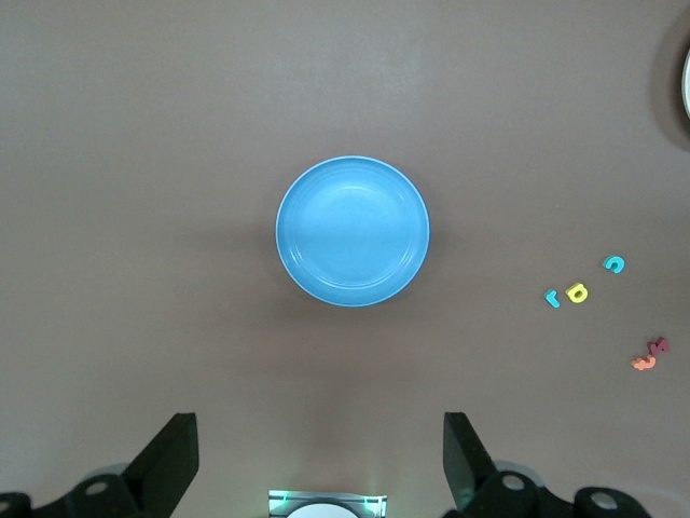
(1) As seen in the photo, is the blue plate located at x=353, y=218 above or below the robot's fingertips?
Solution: In the photo, the blue plate located at x=353, y=218 is above the robot's fingertips.
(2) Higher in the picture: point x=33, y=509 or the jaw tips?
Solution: In the picture, the jaw tips appear higher than point x=33, y=509.
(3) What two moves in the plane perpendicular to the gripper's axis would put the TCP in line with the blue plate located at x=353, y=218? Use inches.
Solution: Move the gripper 0.6 in right and 3.4 in up.
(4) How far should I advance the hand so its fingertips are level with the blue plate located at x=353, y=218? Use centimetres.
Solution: Around 39.6 cm to go.
